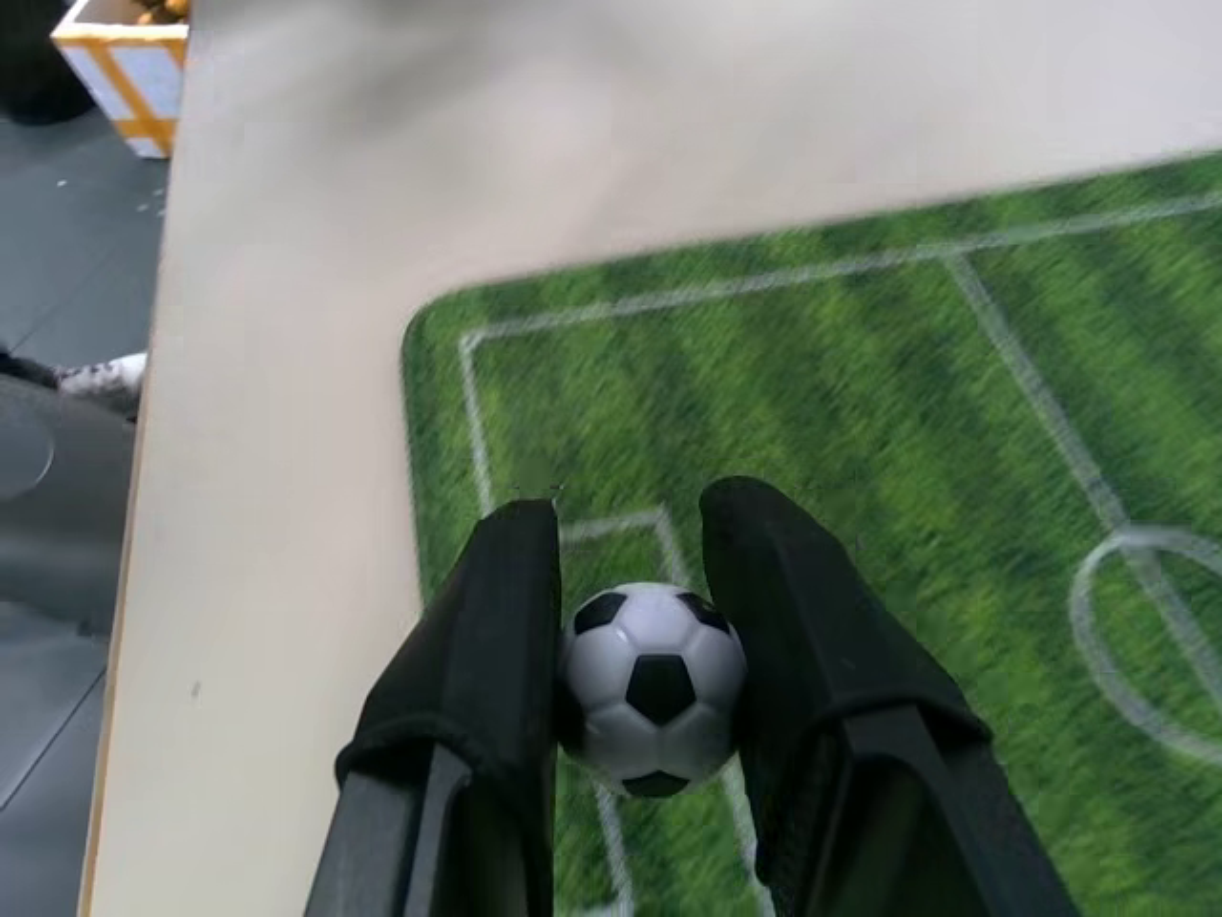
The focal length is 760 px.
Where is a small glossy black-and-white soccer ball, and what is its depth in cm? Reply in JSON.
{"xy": [653, 684], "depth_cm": 7.5}
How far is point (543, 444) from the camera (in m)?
0.145
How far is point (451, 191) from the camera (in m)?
0.187
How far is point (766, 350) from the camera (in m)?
0.152
